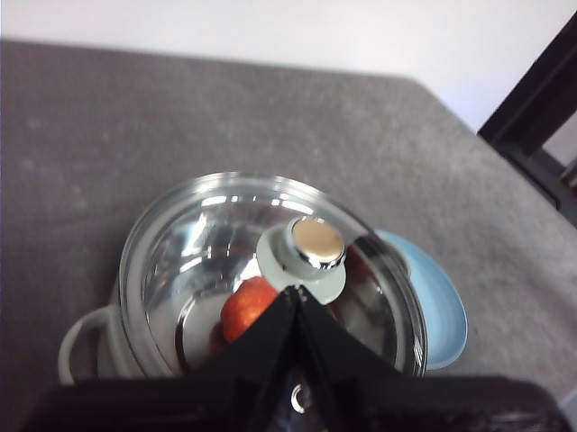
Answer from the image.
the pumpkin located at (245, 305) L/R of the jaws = left
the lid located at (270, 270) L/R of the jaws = left
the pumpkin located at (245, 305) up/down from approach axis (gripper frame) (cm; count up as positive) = -11.5
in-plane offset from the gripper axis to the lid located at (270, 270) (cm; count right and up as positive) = (-1.6, -5.8)
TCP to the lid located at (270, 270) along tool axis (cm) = 12.8
